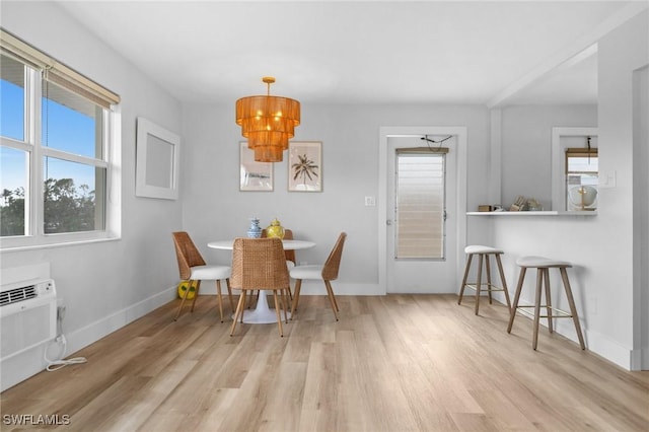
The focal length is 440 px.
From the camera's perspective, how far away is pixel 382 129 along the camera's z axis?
17.7 feet

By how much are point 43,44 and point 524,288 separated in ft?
14.8

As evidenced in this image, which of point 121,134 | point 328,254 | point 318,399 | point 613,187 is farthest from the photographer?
point 328,254

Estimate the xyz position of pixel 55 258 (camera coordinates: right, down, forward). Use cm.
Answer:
(-177, 28, 289)

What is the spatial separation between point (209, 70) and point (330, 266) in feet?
7.11

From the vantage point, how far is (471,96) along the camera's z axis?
504cm

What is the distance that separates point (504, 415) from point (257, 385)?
1.30m

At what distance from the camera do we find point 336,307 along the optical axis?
424 centimetres

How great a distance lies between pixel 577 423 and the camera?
6.75 feet

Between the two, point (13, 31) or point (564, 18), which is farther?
point (564, 18)

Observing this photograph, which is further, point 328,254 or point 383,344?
point 328,254

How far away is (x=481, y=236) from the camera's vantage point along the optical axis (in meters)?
5.41

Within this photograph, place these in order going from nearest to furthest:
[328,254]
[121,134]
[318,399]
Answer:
[318,399], [121,134], [328,254]

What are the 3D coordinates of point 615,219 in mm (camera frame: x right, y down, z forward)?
(1944, 24, 2936)

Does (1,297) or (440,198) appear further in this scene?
(440,198)

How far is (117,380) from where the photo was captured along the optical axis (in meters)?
2.55

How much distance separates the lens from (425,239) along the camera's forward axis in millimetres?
5500

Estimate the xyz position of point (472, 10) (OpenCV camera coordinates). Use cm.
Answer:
(98, -137, 292)

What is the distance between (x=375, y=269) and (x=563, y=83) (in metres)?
2.86

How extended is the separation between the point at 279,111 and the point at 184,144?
2.15 m

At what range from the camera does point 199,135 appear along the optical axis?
17.8 feet

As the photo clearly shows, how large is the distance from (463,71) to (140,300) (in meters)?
3.78

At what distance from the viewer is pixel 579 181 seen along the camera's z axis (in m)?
5.32
